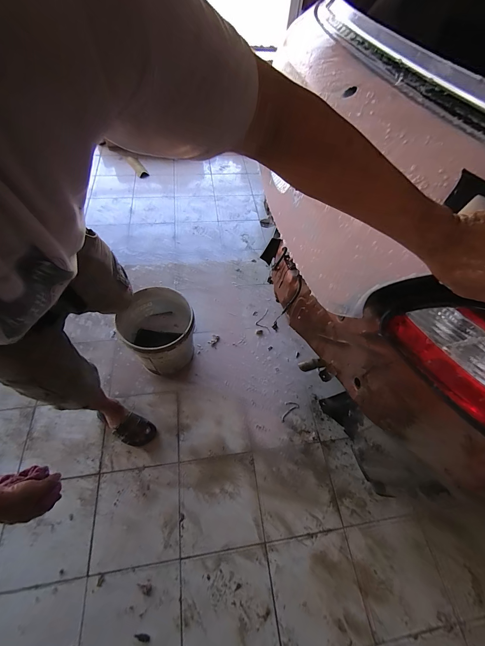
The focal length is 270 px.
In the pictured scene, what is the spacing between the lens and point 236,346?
4.557ft

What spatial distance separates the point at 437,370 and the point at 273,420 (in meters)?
0.840

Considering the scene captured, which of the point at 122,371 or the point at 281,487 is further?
the point at 122,371

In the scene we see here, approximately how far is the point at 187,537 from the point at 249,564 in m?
0.229

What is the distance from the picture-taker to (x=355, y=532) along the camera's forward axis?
3.282 feet

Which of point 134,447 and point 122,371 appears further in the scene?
point 122,371

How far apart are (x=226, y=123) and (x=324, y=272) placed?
39.5 centimetres

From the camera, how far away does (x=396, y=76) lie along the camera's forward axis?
1.571ft

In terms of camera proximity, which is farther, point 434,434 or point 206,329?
point 206,329

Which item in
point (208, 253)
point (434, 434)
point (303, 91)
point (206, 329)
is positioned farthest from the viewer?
point (208, 253)

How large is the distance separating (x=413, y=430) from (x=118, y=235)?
188.7cm

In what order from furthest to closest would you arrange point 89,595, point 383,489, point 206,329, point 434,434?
point 206,329, point 89,595, point 383,489, point 434,434

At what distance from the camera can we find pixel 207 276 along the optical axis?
5.391ft

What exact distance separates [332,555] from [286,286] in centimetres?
97.5

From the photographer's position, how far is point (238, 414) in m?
1.199

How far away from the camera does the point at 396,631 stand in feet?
2.844

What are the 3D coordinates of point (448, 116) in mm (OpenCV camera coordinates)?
(312, -312, 412)

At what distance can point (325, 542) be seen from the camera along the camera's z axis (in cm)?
98.4

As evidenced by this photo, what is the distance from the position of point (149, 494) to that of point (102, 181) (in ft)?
7.469

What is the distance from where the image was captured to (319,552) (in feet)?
3.172

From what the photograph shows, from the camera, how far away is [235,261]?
172.4 cm

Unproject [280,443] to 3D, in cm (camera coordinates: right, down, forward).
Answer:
(15.9, 51.2, 114.8)

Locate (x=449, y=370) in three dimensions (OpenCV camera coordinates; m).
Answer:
(0.335, 0.077, 0.440)
